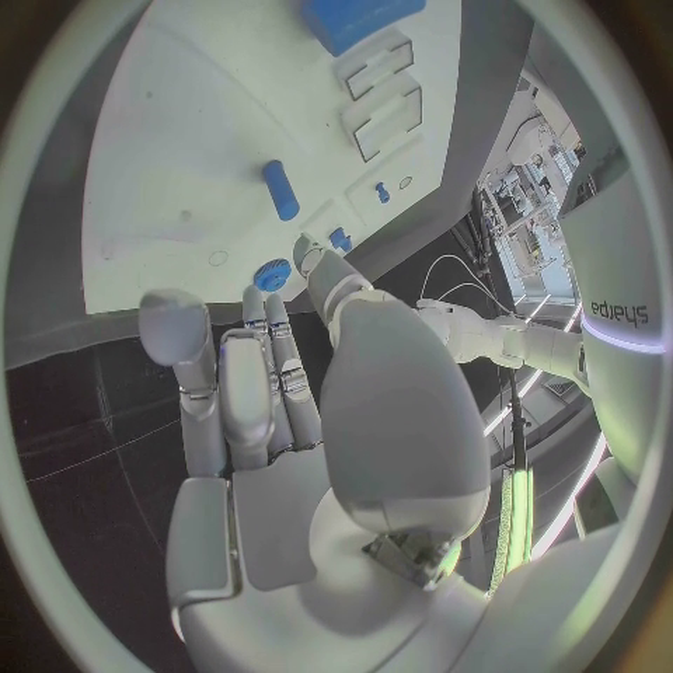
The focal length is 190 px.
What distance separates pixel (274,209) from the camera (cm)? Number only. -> 17.9
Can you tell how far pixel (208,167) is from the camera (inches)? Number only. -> 4.0
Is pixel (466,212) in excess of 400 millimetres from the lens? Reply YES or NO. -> YES
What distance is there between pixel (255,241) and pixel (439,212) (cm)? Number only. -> 45.6
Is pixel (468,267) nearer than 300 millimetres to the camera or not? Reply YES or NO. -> NO
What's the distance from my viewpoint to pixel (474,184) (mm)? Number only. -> 333
